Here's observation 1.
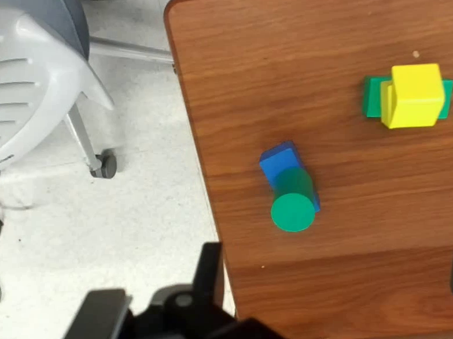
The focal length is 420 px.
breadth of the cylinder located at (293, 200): 0.025 meters
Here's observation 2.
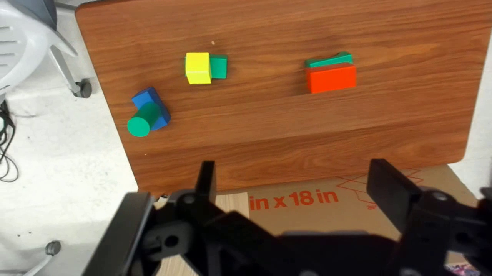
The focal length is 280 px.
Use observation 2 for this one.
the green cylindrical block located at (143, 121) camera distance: 0.366 meters
